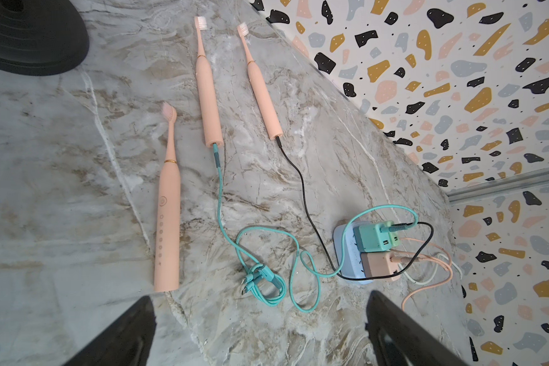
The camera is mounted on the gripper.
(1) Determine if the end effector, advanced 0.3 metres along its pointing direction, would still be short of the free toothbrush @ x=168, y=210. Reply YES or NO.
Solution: NO
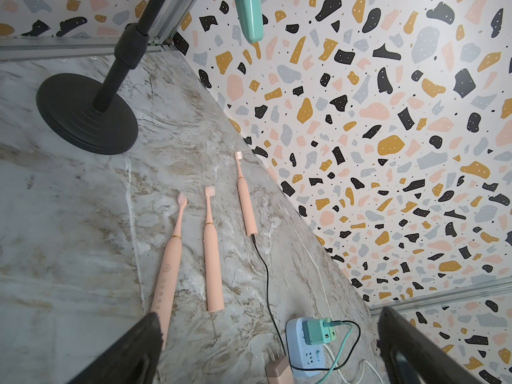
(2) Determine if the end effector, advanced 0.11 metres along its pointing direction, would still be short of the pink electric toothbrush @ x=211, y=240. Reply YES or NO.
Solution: YES
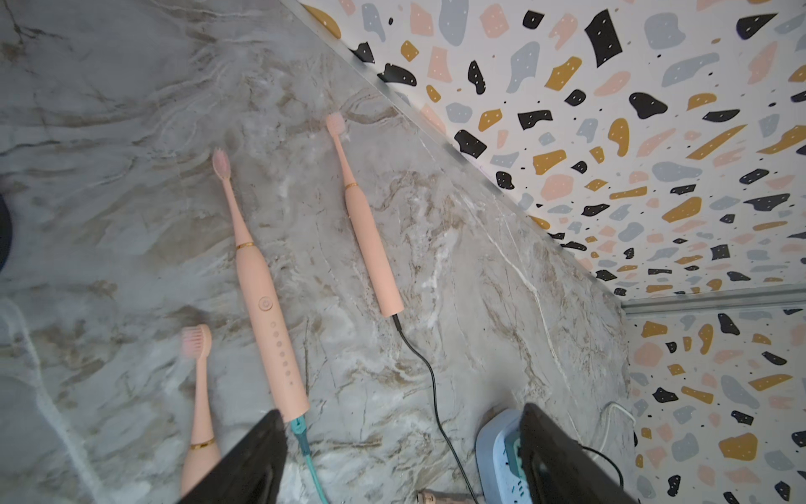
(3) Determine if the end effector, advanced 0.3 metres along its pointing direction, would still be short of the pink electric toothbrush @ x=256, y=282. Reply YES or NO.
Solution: NO
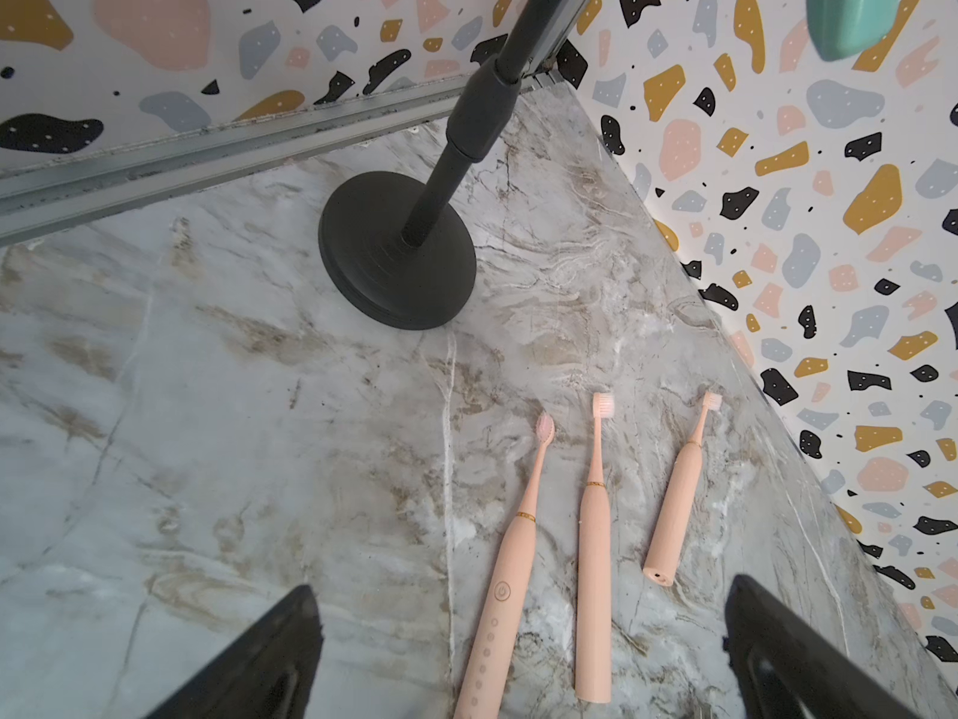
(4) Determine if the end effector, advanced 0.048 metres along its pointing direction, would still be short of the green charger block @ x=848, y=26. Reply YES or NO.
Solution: YES
